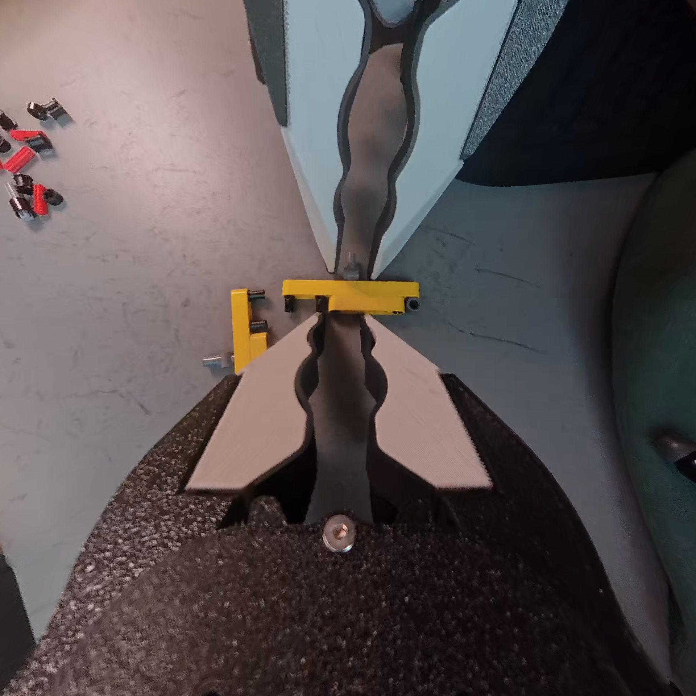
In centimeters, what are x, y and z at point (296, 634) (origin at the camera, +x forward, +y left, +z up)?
(4.1, 0.7, -4.0)

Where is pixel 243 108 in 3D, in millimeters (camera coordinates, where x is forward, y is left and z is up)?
(173, 62, 142)

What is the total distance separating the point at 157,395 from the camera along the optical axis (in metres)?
0.145

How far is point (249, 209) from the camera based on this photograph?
163 mm

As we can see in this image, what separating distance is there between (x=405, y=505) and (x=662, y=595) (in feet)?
0.567

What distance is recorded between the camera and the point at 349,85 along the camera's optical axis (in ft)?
0.321

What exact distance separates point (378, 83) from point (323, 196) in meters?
0.120

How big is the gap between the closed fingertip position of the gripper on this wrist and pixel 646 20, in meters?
0.250

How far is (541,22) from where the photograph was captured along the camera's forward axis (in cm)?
8.6

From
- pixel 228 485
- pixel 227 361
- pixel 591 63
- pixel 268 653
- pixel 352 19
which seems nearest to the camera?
pixel 268 653

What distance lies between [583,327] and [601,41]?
0.165 meters

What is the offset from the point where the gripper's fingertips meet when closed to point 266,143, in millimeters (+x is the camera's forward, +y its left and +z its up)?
(17, 47, 105)

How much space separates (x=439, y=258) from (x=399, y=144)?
75 mm

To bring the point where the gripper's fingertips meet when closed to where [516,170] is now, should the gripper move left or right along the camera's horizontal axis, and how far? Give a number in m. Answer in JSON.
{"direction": "right", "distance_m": 0.094}

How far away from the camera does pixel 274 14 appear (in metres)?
0.087

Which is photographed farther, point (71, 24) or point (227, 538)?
point (71, 24)

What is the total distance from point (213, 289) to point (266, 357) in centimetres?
7.6

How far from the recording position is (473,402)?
0.281ft

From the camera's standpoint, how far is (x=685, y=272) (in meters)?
0.126

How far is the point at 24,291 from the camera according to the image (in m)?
0.149

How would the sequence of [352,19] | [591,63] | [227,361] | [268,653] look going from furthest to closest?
1. [591,63]
2. [227,361]
3. [352,19]
4. [268,653]

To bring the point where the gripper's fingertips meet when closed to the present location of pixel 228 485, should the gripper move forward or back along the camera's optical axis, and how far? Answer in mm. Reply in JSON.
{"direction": "back", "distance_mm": 89}

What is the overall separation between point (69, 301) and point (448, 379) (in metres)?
0.187

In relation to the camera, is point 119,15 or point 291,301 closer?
point 291,301

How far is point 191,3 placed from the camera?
18.2cm

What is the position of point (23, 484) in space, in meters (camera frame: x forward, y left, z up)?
(0.135, 0.150, -0.063)

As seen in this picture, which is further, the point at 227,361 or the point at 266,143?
the point at 266,143
